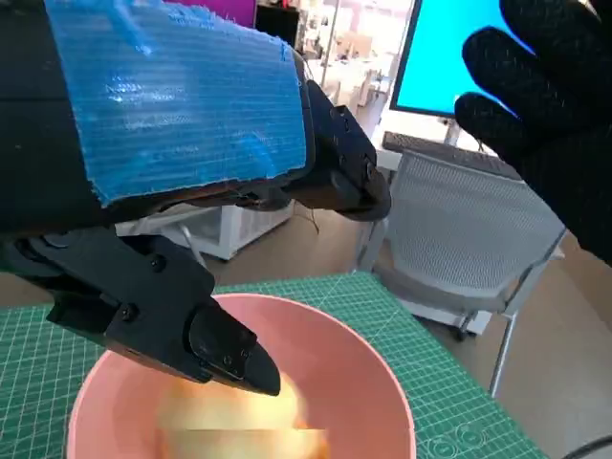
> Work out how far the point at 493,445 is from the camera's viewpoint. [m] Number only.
0.333
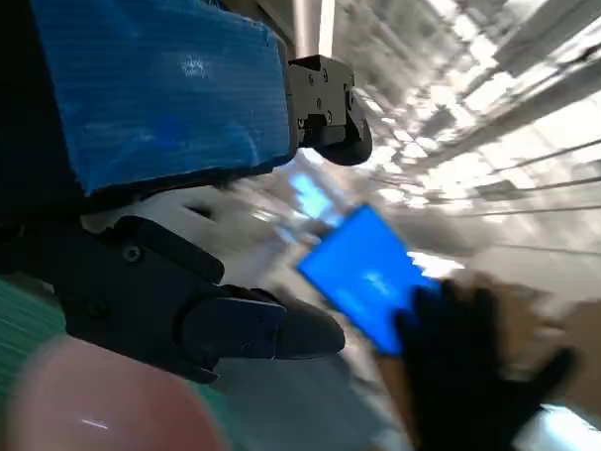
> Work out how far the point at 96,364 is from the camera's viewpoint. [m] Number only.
0.331
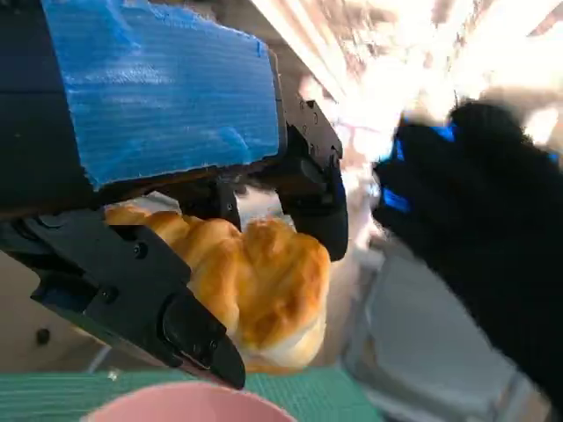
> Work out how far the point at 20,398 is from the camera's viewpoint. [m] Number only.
0.349
